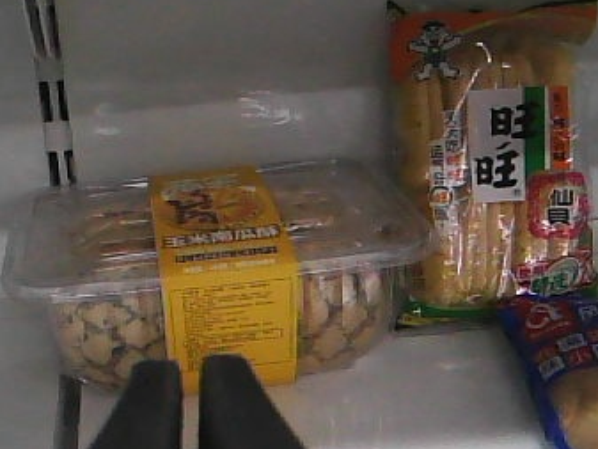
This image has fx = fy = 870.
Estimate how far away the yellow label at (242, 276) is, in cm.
46.1
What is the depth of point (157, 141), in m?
0.60
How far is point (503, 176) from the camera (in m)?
0.55
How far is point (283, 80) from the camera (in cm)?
58.7
